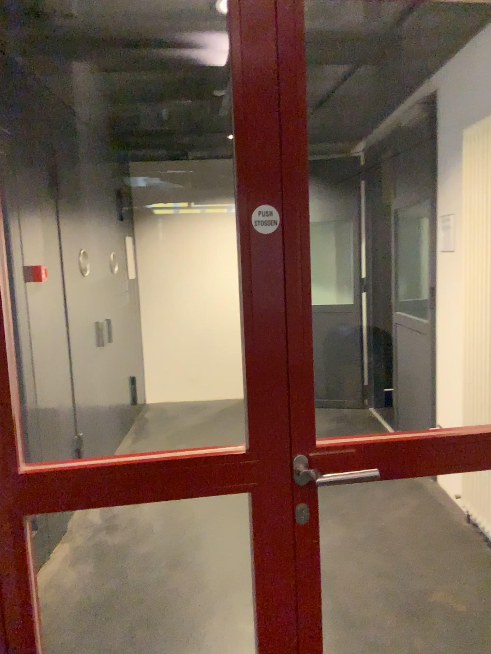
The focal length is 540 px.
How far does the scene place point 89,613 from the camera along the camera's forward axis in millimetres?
2377

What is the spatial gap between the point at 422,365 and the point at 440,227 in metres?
1.06

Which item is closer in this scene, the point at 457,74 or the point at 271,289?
the point at 271,289

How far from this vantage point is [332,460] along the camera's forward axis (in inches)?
47.5

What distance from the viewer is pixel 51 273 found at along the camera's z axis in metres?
3.13

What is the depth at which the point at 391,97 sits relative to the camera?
363cm

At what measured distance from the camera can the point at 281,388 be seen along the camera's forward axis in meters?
1.16

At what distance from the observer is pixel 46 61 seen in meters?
2.73

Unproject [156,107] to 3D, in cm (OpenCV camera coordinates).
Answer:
(-60, -143, 366)

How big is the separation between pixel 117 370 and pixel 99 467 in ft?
11.6

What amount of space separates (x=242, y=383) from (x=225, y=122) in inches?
108

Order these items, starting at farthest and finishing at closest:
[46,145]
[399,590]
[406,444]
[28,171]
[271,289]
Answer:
[46,145]
[28,171]
[399,590]
[406,444]
[271,289]

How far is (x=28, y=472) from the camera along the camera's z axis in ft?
3.70

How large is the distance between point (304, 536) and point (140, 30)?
224cm

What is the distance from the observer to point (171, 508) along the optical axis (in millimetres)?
3418

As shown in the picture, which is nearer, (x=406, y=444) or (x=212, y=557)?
(x=406, y=444)

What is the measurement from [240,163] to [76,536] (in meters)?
2.65

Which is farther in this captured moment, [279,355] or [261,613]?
[261,613]

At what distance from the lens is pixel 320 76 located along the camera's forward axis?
10.5ft

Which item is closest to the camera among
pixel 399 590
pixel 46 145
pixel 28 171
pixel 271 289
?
pixel 271 289

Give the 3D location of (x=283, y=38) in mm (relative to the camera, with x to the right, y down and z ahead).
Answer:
(80, -571, 1100)

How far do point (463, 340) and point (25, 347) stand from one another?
7.93ft

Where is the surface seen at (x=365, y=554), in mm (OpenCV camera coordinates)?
(611, 1184, 2740)
